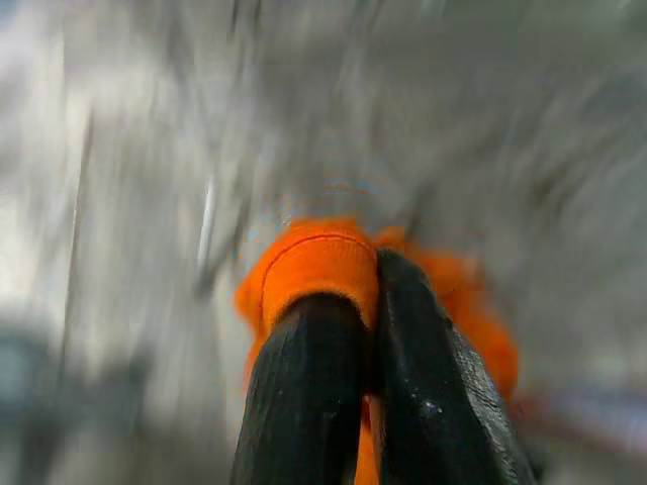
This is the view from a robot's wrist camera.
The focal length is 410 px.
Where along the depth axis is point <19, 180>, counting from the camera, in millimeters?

approx. 984 mm

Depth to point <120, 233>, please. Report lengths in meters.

approx. 0.935 m

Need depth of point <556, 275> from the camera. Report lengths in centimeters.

approx. 93.4 cm

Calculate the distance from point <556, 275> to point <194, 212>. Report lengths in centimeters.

approx. 84.7 cm

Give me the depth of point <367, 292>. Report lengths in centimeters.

approx. 7.0 cm

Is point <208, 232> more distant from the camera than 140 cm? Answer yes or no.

no

